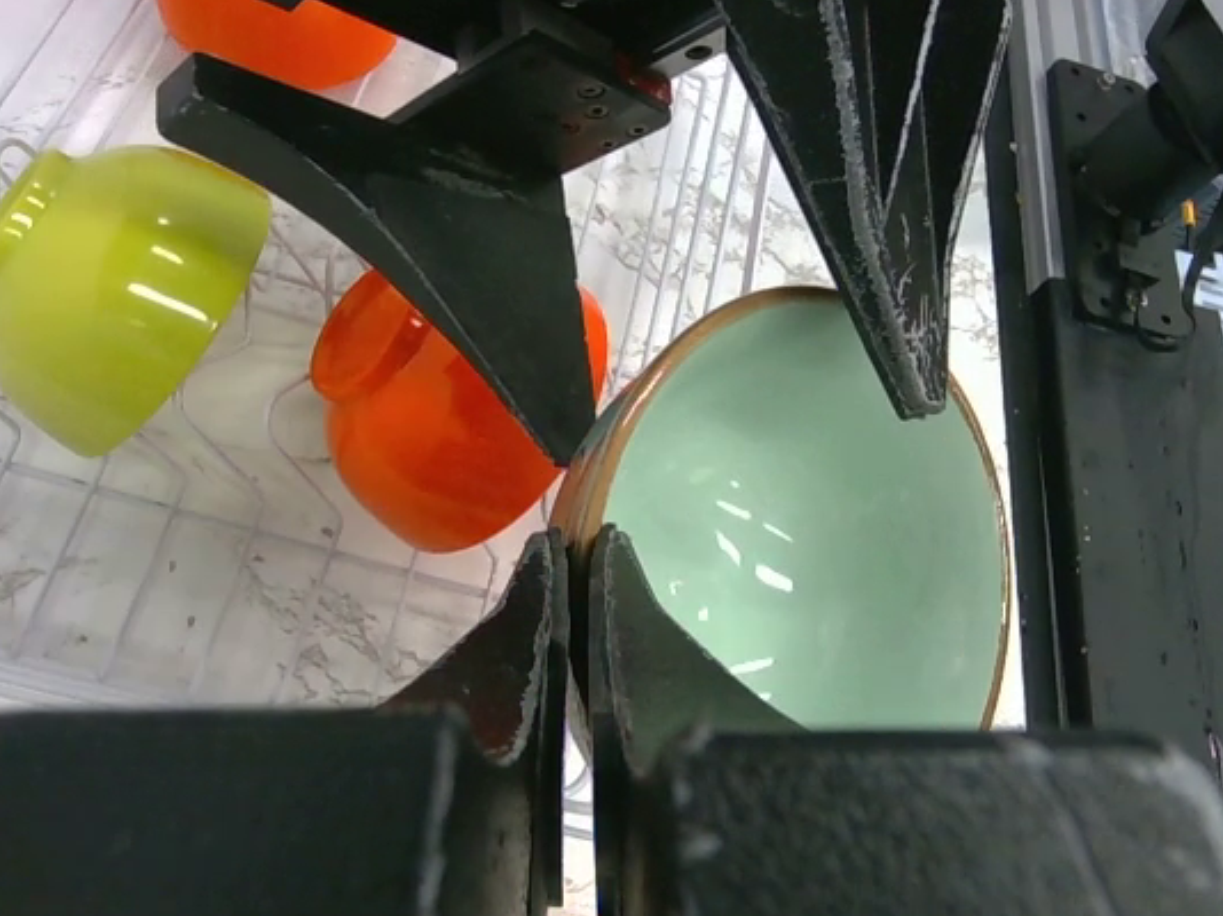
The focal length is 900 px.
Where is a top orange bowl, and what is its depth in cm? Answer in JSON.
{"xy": [312, 46], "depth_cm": 39.5}
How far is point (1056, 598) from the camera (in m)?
0.438
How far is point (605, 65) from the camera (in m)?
0.192
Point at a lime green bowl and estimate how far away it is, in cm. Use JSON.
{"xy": [108, 266], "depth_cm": 26.8}
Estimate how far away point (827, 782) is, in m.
0.033
